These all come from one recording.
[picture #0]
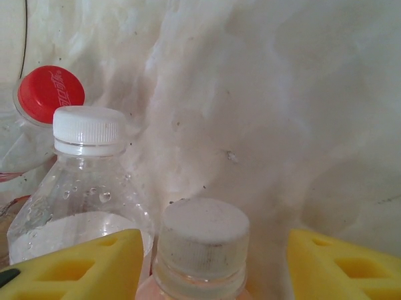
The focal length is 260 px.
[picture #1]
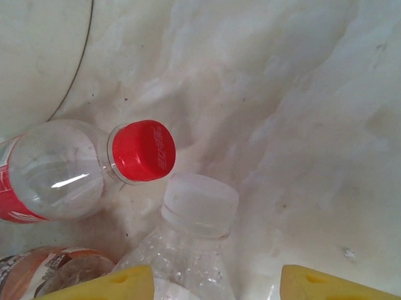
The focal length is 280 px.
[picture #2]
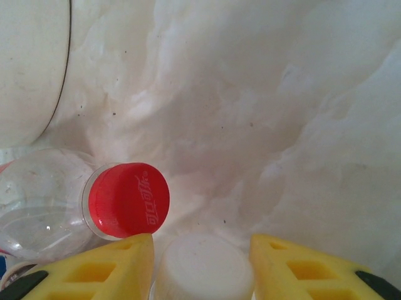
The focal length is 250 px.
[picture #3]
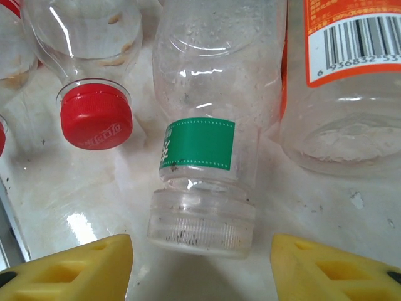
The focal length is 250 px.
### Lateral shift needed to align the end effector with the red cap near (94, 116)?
Left by 1.7 inches.

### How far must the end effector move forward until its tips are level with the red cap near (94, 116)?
1.1 inches.

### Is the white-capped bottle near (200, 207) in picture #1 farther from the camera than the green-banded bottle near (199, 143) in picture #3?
Yes.

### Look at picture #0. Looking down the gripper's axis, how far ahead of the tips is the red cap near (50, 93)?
2.6 inches.

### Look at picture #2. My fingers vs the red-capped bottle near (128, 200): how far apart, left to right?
Left by 1.1 inches.

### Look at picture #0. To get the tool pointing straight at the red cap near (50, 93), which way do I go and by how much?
Left by 3.4 inches and up by 1.4 inches.

